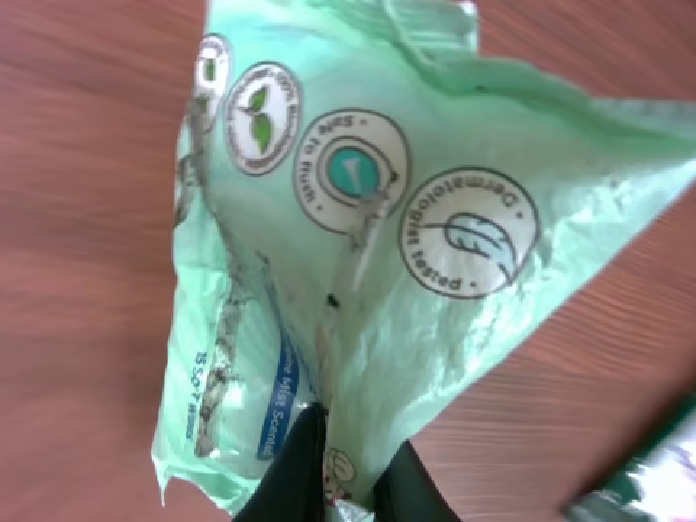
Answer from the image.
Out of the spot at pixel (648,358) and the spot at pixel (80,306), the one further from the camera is the spot at pixel (648,358).
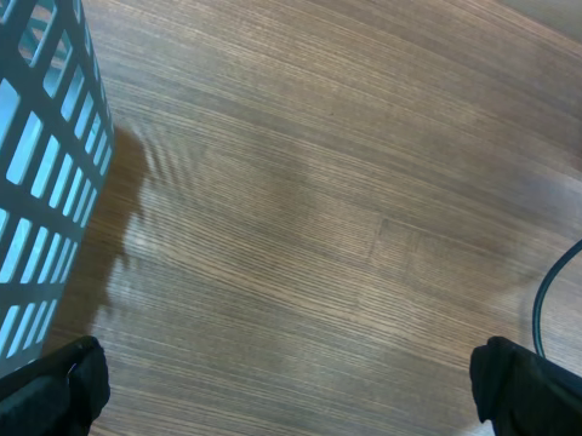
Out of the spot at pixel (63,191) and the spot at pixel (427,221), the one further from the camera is the spot at pixel (427,221).
